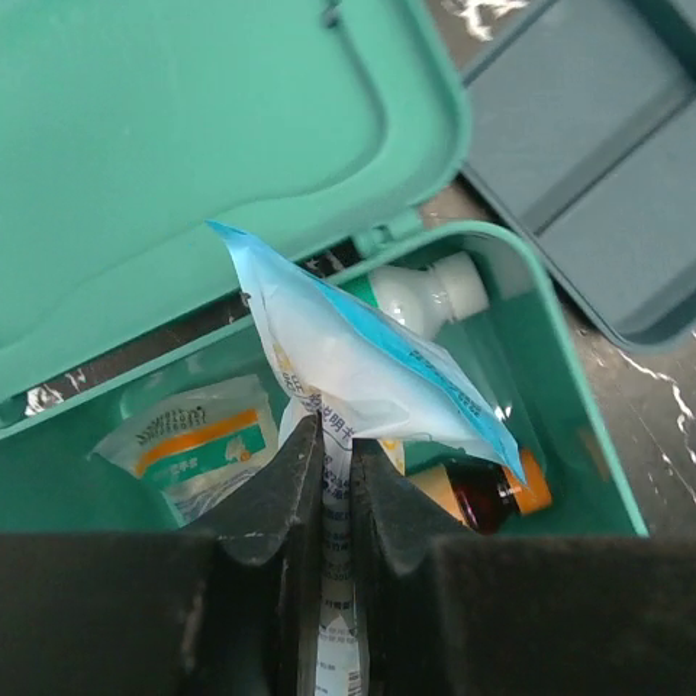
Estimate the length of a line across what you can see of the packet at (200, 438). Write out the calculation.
True size: about 7.4 cm
Opposite edges: (147, 480), (264, 390)
Size in the image = sqrt((264 - 147)^2 + (480 - 390)^2) = 148 px
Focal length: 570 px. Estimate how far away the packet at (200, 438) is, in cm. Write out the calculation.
Depth = focal length * true size / size in the image = 570 * 7.4 / 148 = 28.5 cm
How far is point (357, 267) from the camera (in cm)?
16.8
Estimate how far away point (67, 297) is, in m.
0.219
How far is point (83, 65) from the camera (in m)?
0.217
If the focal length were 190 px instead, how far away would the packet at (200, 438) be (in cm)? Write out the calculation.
Depth = focal length * true size / size in the image = 190 * 7.4 / 148 = 9.5 cm
